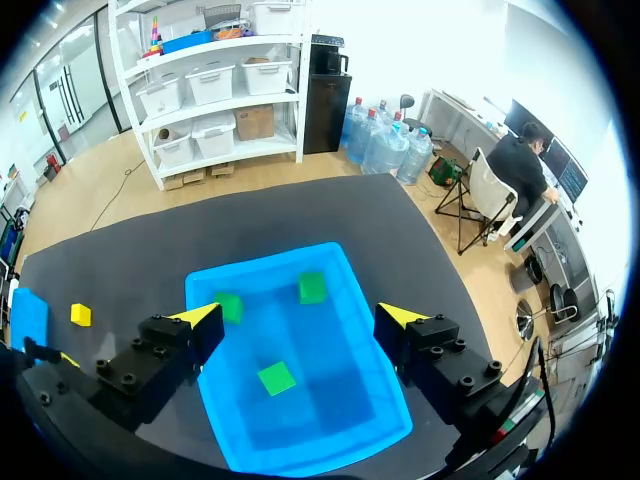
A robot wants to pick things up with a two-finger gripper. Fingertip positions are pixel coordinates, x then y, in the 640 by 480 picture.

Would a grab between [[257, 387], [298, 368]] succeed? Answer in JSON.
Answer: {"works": true}

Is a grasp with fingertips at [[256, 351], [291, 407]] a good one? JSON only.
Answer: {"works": true}

